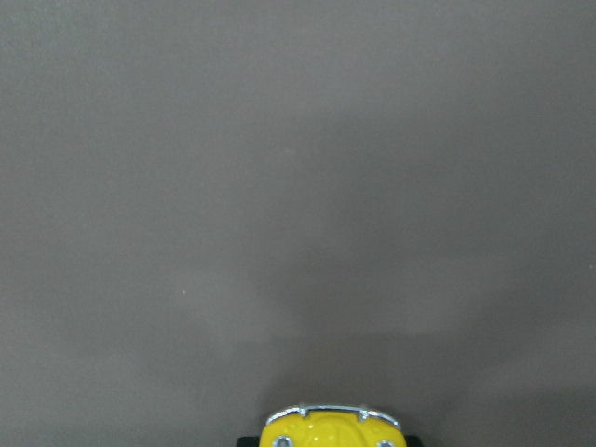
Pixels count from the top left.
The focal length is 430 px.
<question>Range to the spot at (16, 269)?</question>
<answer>~5.9 in.</answer>
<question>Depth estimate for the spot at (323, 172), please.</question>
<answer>~6.1 in.</answer>
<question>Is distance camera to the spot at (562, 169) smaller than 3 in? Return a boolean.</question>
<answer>False</answer>
